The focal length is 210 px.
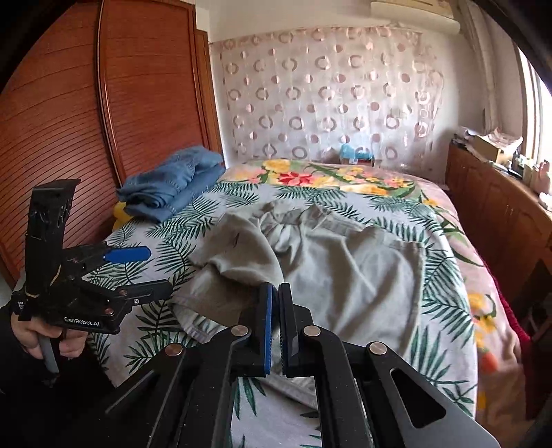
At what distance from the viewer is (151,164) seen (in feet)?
3.03

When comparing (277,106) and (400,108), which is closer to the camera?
(400,108)

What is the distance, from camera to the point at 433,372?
0.13 meters

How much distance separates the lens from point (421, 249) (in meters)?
0.25

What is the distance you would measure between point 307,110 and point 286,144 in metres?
0.42

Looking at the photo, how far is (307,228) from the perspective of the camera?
1.068 ft

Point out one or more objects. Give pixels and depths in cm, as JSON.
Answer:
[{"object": "grey pants", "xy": [345, 262], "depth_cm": 25.1}]

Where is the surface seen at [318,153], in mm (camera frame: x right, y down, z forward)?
(444, -838, 1960)

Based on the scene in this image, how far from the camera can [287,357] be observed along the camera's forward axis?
0.229 feet

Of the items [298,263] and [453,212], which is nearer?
[298,263]

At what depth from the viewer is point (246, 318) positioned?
0.09m

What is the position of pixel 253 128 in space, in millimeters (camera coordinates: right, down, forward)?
(-205, -1159, 2037)

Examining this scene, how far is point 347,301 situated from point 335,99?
1986 mm

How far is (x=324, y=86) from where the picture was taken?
5.120 feet

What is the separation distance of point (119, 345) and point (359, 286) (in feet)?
0.94

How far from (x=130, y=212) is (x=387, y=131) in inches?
79.13

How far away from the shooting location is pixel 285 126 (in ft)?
6.29

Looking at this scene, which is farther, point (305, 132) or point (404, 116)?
point (305, 132)
